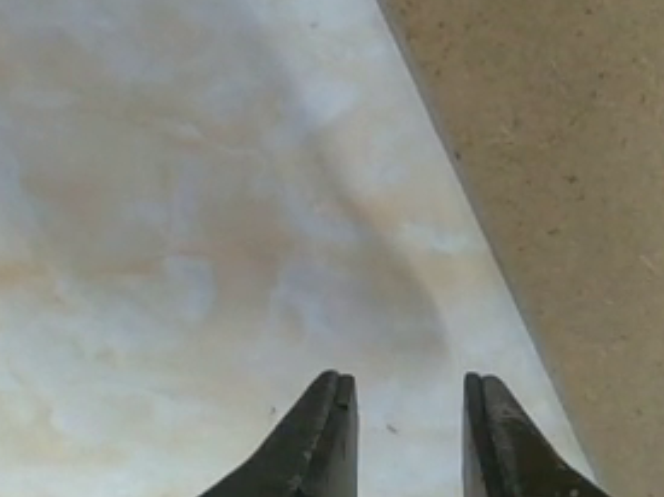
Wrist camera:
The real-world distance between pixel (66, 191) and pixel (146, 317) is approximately 2.4 centimetres.
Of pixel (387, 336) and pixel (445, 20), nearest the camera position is pixel (445, 20).
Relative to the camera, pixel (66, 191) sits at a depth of 15.4 centimetres.
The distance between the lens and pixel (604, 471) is 16.9 centimetres.
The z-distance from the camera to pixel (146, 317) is 16.6 centimetres.
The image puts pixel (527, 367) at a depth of 16.0 centimetres.
